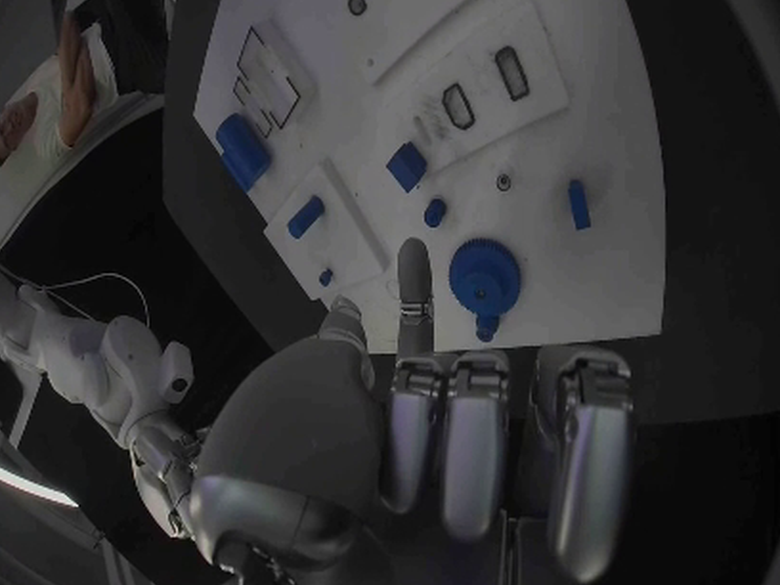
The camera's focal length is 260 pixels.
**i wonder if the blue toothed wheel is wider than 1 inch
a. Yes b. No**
a

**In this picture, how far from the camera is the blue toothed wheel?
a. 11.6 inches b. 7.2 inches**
b

